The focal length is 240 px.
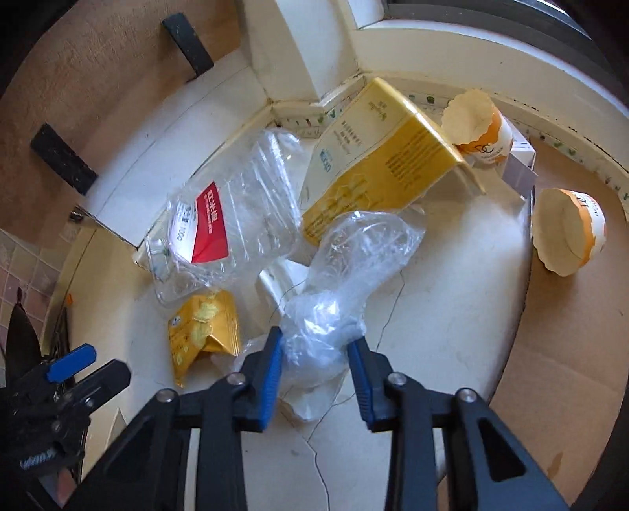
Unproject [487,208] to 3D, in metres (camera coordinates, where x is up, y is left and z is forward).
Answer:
(0.051, -0.144, 0.159)

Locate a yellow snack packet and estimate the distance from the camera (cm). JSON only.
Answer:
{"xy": [205, 326], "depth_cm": 15.6}

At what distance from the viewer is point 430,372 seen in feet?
0.422

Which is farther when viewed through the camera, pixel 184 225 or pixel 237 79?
pixel 237 79

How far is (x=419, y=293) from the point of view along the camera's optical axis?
15.3 centimetres

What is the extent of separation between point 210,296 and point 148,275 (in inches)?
6.48

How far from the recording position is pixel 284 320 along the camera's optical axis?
0.358ft

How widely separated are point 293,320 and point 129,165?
23.6 cm

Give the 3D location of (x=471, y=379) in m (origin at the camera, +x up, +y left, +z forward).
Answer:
(-0.069, -0.098, 0.117)

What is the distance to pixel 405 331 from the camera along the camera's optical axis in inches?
5.71

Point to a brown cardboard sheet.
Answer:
(570,354)

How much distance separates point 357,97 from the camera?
5.17 inches

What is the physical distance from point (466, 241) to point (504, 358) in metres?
0.090

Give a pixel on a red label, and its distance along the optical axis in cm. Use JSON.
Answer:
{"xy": [220, 224], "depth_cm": 16.2}

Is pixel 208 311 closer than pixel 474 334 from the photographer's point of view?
No

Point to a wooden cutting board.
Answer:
(79, 90)

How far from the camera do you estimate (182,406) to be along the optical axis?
2.43 inches

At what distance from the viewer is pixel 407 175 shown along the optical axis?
11.5cm

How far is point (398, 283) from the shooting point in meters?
0.161

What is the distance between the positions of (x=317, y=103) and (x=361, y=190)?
18.3cm

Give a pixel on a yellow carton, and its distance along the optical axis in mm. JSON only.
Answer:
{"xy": [377, 157], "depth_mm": 124}

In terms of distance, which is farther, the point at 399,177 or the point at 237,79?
the point at 237,79
